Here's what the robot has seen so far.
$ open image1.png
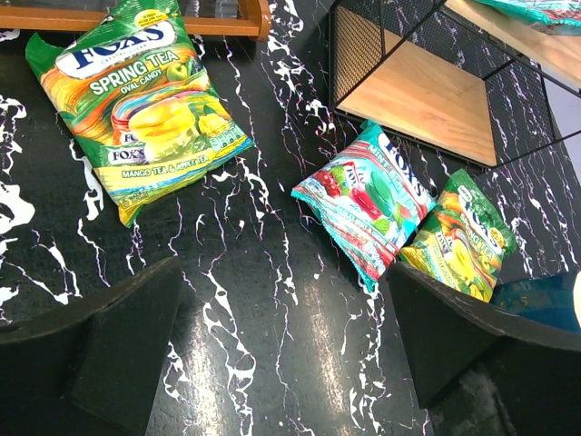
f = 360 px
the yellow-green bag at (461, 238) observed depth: 16.6 inches
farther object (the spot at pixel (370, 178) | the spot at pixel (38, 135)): the spot at pixel (370, 178)
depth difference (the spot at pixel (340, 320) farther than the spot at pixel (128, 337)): 10.0 inches
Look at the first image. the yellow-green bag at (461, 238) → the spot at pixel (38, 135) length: 17.1 inches
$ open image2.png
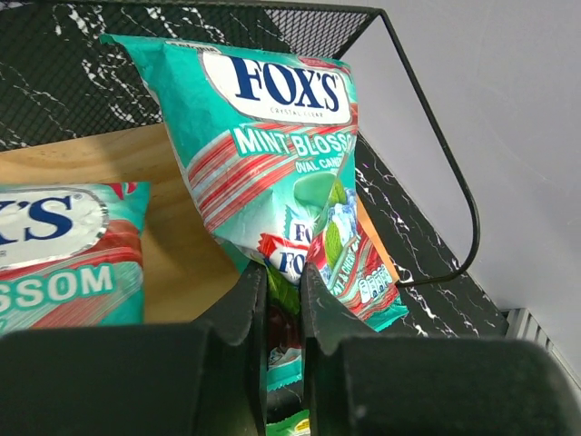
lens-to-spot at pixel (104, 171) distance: 6.8 inches
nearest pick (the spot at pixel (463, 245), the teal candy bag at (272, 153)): the teal candy bag at (272, 153)
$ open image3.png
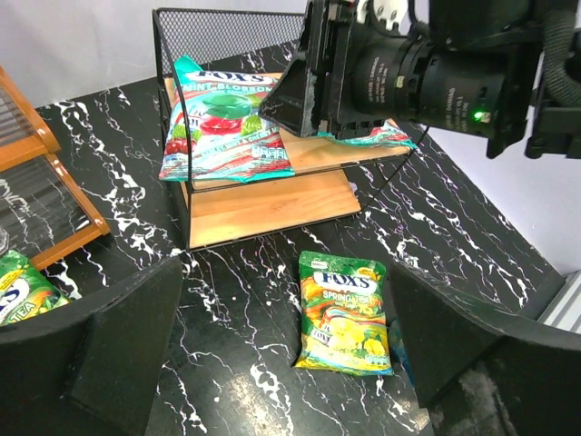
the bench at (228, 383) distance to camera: 17.2 inches
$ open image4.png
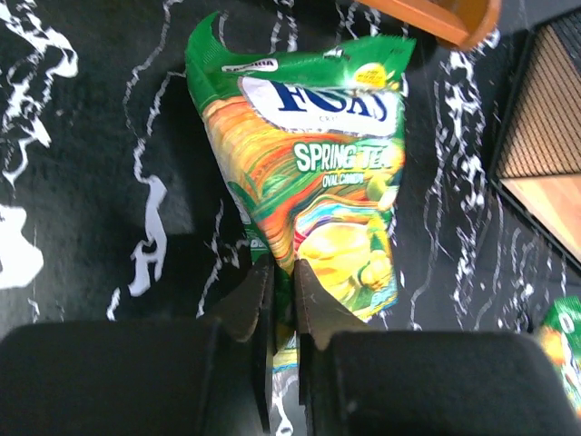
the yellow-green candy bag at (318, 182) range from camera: 5.7 inches
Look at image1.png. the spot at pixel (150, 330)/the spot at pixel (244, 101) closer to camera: the spot at pixel (150, 330)
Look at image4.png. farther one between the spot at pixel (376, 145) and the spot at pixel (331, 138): the spot at pixel (376, 145)
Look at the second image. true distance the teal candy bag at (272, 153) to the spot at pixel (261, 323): 2.6 inches
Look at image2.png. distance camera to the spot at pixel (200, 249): 7.2 inches
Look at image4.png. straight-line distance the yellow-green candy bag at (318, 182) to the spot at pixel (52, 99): 4.3 inches
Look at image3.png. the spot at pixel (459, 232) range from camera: 25.6 inches
